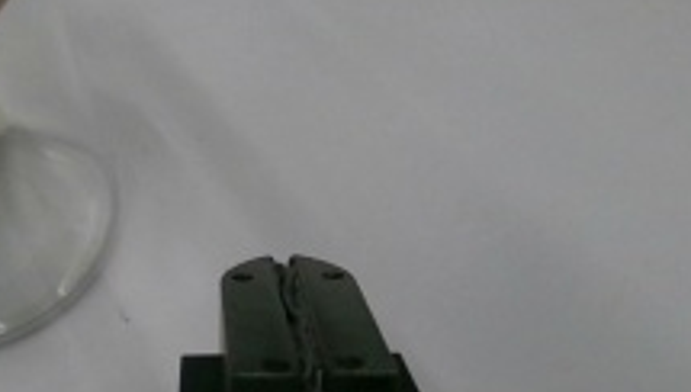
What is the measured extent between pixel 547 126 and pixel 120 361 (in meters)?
0.129

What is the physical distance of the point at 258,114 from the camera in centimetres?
20.3

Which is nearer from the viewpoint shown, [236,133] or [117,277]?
[117,277]

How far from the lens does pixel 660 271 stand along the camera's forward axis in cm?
17.6

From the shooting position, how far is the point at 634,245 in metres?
0.180

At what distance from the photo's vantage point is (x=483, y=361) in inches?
6.27

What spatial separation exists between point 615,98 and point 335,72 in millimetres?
77

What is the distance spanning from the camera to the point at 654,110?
8.17 inches

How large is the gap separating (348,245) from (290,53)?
72mm

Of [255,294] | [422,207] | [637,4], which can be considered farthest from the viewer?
[637,4]

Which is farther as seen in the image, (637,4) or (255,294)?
(637,4)

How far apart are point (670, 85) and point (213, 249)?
0.135 meters

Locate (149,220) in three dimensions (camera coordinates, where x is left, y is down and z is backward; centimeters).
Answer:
(5.1, 0.6, -17.8)

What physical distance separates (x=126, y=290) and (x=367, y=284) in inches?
2.32

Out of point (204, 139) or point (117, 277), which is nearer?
point (117, 277)

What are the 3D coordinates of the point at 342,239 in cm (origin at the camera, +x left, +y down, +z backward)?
(0.1, 1.1, -17.7)

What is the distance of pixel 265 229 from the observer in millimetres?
178

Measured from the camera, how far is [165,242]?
17.4cm

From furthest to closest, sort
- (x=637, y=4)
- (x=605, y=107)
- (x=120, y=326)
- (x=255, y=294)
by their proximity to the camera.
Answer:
(x=637, y=4) → (x=605, y=107) → (x=120, y=326) → (x=255, y=294)

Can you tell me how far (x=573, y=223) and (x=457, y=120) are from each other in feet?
0.138

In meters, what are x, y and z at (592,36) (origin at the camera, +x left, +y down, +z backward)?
(-0.071, -0.046, -0.226)

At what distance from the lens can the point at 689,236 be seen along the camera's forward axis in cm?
18.3

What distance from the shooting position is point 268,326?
0.087 meters
